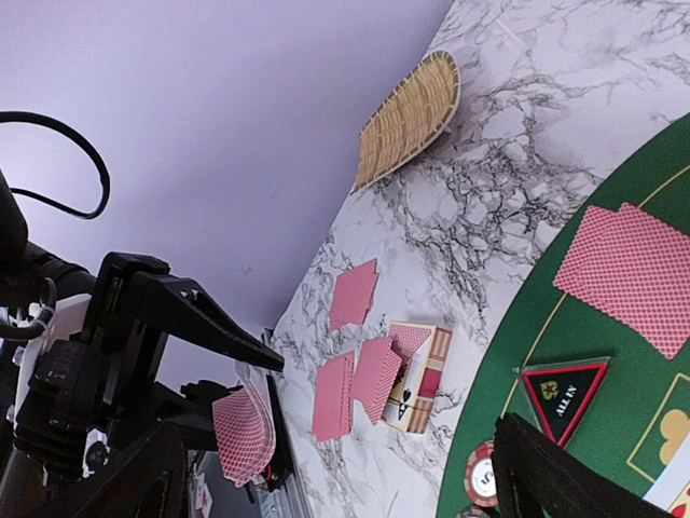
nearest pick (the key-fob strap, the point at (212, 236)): key-fob strap not visible
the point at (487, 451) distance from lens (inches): 8.2
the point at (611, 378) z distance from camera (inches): 6.5
